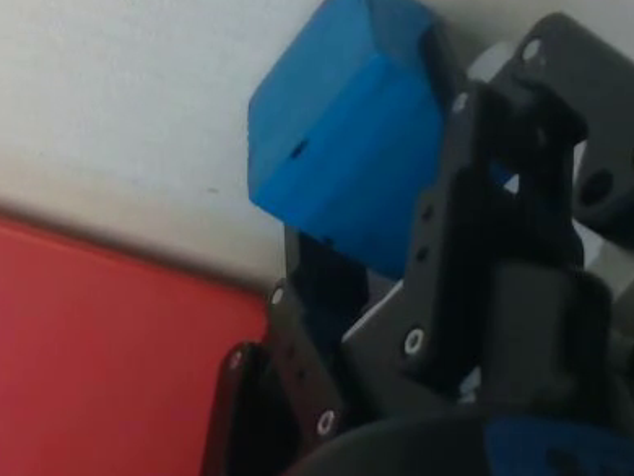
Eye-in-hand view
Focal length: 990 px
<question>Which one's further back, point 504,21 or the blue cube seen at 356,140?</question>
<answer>point 504,21</answer>
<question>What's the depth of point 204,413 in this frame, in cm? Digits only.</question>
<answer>34.6</answer>
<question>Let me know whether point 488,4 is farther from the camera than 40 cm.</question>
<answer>no</answer>
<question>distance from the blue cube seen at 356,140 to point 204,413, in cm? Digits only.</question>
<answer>15.8</answer>
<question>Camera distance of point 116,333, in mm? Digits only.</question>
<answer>321</answer>
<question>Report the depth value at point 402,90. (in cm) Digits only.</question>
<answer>21.4</answer>
